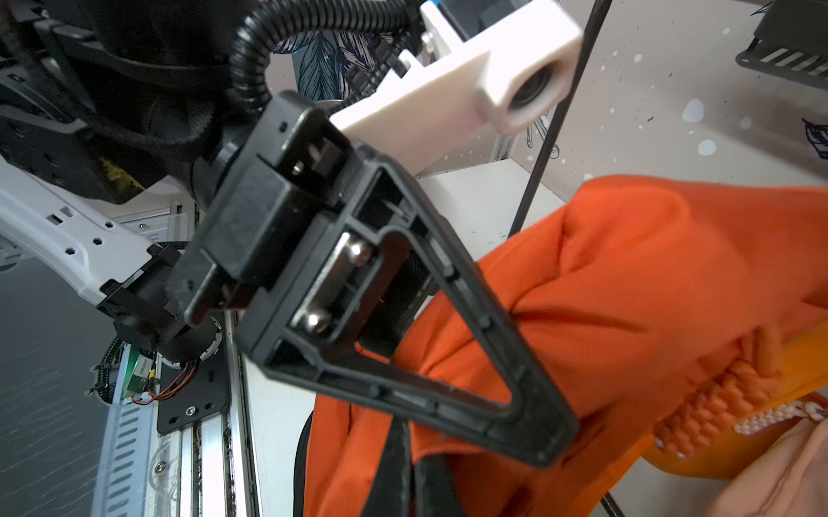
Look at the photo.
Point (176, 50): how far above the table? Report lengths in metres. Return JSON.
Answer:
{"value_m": 0.364}
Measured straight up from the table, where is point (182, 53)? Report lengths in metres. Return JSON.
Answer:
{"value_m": 0.363}
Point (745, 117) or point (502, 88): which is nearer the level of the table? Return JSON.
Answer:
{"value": "point (745, 117)"}
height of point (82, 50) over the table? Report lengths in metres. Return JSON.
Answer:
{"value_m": 0.359}
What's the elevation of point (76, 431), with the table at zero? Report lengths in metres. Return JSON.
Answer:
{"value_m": 0.000}
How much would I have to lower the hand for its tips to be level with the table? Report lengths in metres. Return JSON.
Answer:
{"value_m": 0.296}
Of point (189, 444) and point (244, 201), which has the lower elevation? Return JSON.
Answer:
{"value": "point (189, 444)"}
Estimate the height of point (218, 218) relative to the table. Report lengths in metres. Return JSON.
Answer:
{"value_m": 0.342}
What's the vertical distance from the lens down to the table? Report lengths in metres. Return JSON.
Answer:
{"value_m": 0.400}
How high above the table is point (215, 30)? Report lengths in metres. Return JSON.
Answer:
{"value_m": 0.369}
